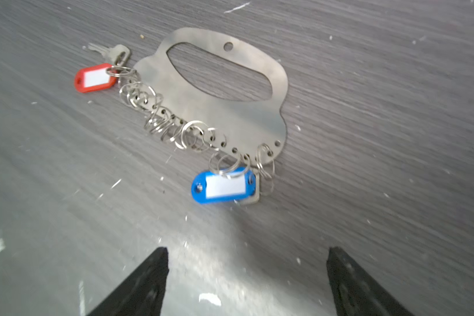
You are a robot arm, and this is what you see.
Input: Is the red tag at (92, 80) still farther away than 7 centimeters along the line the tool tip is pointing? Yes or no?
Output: Yes
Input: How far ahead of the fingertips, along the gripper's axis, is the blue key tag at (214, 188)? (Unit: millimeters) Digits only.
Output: 52
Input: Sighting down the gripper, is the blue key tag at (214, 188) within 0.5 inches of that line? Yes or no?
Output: No
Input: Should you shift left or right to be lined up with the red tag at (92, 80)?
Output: left
